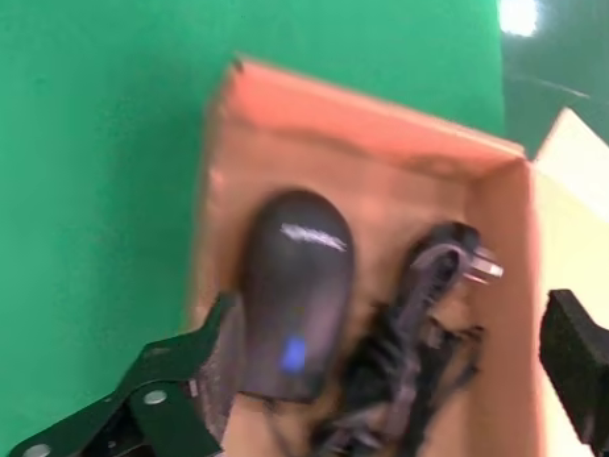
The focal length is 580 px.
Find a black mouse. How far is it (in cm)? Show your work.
Location: (297, 287)
Opposite edges: (283, 400), (306, 191)
Size in pixels = √((306 − 283)² + (400 − 191)²) = 210 px
Real size ≈ 9.5 cm
Depth = focal length × real size / size in pixels = 580 × 9.5 / 210 = 26.2 cm
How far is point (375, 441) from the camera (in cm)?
27.8
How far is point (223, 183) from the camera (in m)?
0.273
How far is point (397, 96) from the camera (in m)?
0.341
